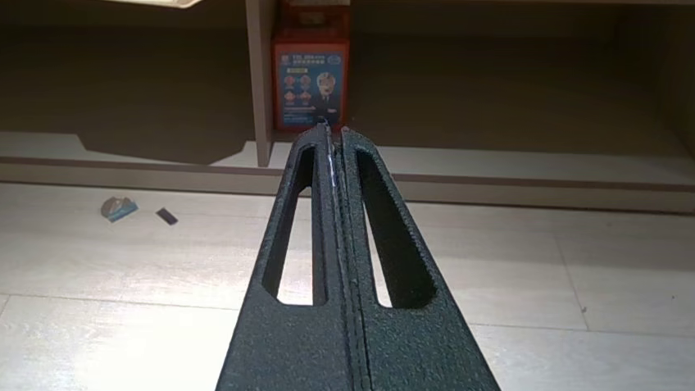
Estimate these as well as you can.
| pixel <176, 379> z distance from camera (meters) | 0.75 |
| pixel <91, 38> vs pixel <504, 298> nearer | pixel <504, 298> |
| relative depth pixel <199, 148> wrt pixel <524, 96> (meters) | -0.16 |
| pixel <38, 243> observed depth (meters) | 0.89 |
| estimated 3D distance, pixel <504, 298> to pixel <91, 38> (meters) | 1.04 |
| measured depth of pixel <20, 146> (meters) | 0.94 |
